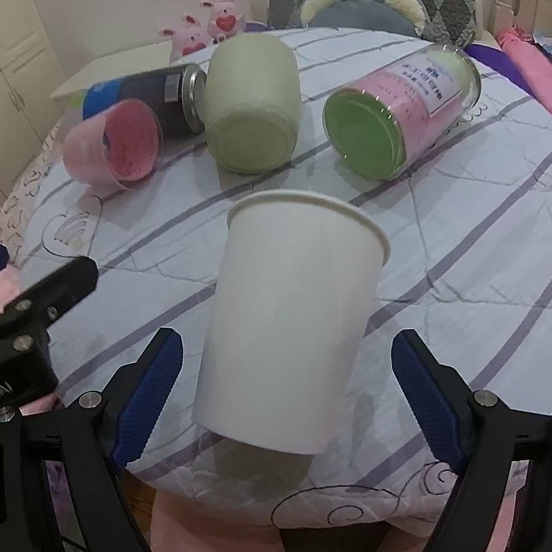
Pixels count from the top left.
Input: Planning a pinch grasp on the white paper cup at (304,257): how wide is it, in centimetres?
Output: Around 5.6 cm
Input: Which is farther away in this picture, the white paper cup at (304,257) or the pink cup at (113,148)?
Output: The pink cup
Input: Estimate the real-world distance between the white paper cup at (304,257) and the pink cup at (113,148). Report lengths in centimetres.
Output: Around 17.1 cm
